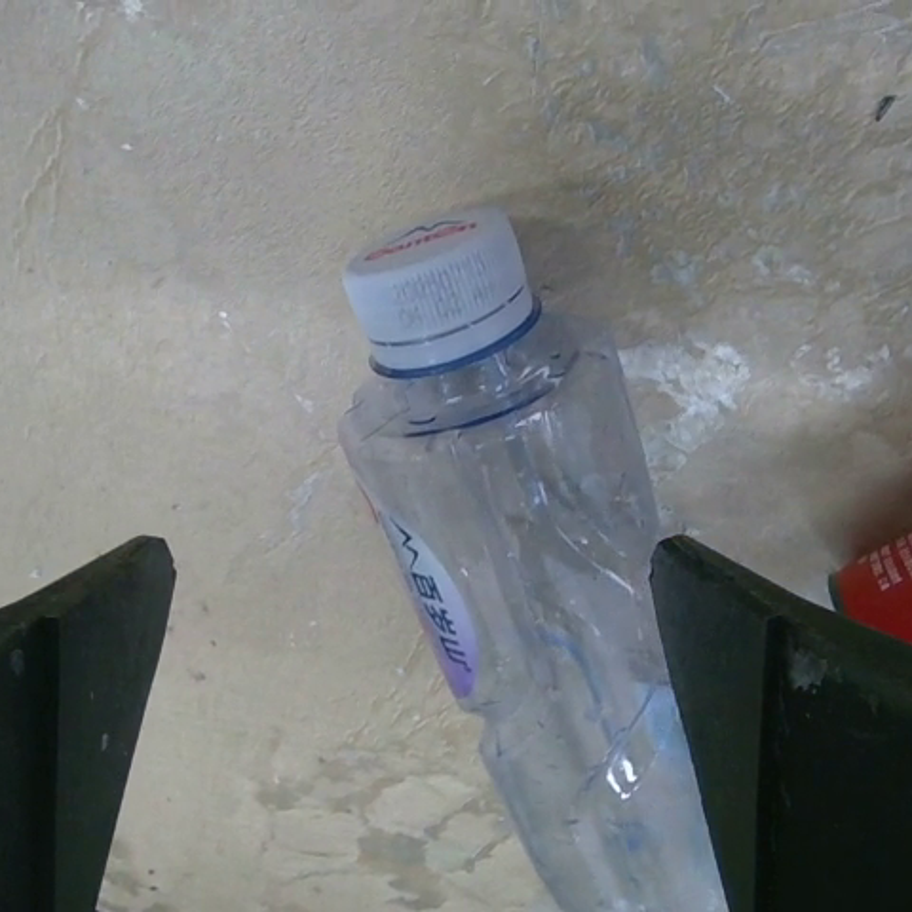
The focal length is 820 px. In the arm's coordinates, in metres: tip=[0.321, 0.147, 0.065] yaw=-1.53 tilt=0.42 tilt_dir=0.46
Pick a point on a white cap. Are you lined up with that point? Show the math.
White cap: pixel (439, 293)
Where the gripper would land: (411, 546)
Offset right in the image ≈ 0.004 m
Offset up in the image ≈ 0.045 m
Image right, in the arm's axes = (cos(yaw), sin(yaw)) = (cos(-1.53), sin(-1.53)) = (0.041, -0.999)
Image up, in the arm's axes = (-sin(yaw), cos(yaw)) = (0.999, 0.041)
Move = offset right × image right + offset up × image up = 0.004 × (0.041, -0.999) + 0.045 × (0.999, 0.041) = (0.045, -0.002) m
Target = tip + move = (0.321, 0.147) + (0.045, -0.002) = (0.366, 0.145) m
Length of the move = √(0.045² + (-0.002)²) = 0.045 m
Lined up (within 0.02 m)? 0.045 ≥ 0.02, so no
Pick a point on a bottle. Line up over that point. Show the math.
Bottle: pixel (489, 428)
Where the gripper would land: (411, 546)
Offset right in the image ≈ 0.013 m
Offset up in the image ≈ 0.024 m
Image right, in the arm's axes = (cos(yaw), sin(yaw)) = (cos(-1.53), sin(-1.53)) = (0.041, -0.999)
Image up, in the arm's axes = (-sin(yaw), cos(yaw)) = (0.999, 0.041)
Move = offset right × image right + offset up × image up = 0.013 × (0.041, -0.999) + 0.024 × (0.999, 0.041) = (0.025, -0.012) m
Target = tip + move = (0.321, 0.147) + (0.025, -0.012) = (0.346, 0.135) m
Length of the move = √(0.025² + (-0.012)²) = 0.028 m
Lined up already (within 0.02 m)? 0.028 ≥ 0.02, so no
